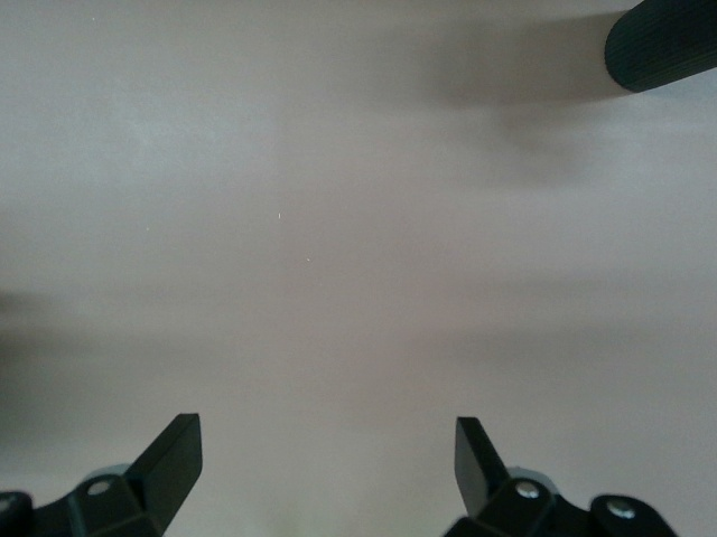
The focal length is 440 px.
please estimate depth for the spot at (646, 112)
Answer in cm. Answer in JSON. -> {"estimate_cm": 53.2}
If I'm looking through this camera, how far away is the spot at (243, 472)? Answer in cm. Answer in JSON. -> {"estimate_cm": 63.0}
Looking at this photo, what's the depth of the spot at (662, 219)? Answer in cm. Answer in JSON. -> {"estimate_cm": 55.7}
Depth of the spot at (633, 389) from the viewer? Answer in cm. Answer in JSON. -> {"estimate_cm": 60.3}
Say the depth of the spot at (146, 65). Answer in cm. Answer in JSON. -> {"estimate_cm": 52.3}
